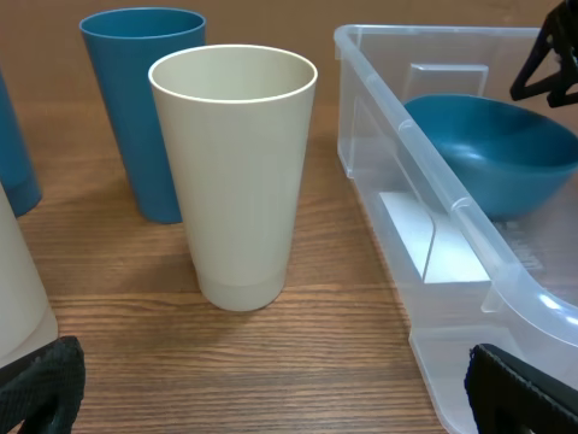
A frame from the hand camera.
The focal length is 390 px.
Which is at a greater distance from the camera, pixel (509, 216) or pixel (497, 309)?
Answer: pixel (509, 216)
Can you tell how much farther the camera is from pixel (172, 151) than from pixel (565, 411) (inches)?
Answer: 5.8
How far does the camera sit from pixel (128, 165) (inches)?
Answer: 13.0
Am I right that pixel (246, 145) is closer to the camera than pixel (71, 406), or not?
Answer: no
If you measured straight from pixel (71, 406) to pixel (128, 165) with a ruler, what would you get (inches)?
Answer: 10.7
